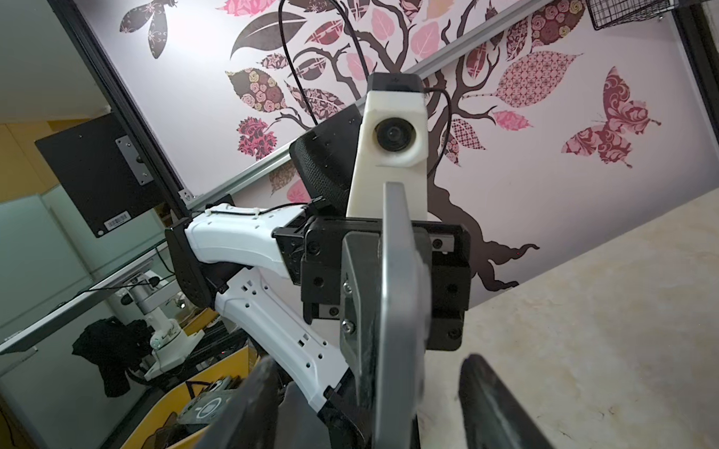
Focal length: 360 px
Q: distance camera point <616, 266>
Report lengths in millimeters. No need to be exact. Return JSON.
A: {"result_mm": 617}
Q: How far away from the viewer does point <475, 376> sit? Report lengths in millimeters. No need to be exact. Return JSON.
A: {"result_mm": 88}
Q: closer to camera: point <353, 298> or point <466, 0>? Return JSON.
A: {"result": "point <353, 298>"}
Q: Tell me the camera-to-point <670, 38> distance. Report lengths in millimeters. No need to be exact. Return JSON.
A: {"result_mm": 627}
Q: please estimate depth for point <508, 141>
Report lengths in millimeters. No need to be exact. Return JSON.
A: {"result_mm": 708}
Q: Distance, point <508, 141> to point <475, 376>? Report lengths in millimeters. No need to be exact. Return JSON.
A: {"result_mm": 705}
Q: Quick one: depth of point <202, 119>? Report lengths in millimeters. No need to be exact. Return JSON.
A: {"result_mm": 731}
